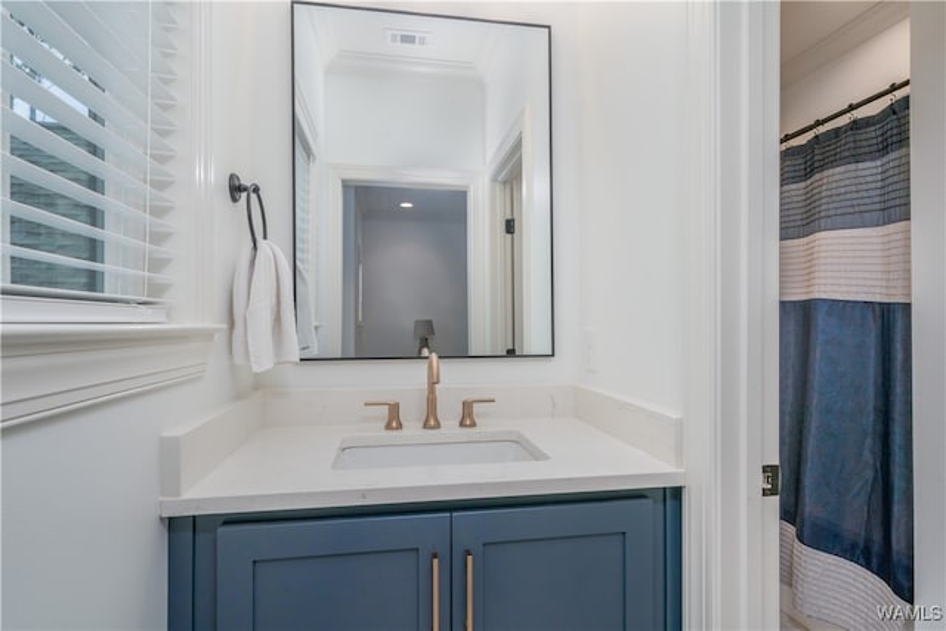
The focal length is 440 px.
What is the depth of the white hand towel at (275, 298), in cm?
112.0
